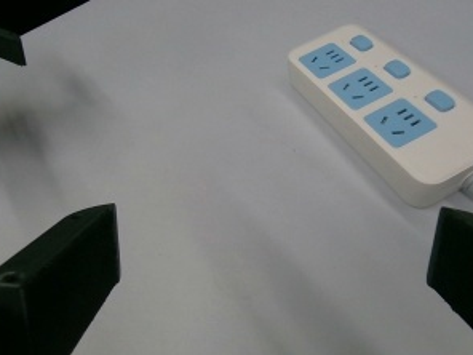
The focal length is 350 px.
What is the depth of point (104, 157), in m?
0.309
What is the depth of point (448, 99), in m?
0.228
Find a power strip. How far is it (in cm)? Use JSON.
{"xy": [397, 117], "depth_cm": 23.1}
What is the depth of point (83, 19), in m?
0.459
